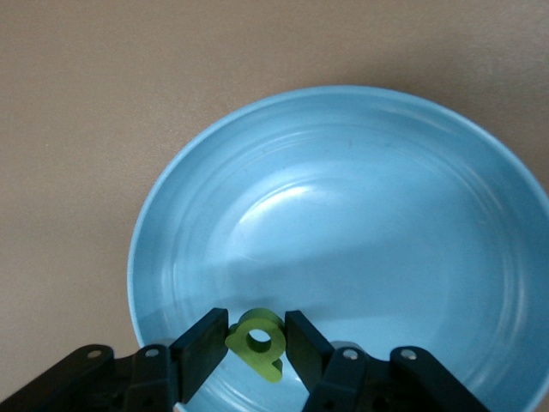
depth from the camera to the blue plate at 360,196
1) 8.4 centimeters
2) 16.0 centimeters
2
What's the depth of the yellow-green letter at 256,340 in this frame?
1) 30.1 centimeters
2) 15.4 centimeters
2
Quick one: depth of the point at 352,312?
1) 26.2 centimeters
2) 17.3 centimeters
2
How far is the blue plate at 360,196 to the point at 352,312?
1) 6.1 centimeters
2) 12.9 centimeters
1
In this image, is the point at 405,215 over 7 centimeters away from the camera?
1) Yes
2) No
1
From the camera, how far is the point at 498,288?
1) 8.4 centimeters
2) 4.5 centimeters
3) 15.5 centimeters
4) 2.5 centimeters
3
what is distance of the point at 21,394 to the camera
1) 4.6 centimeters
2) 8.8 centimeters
2
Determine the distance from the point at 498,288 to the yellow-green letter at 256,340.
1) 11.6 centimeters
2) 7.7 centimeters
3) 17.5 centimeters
1
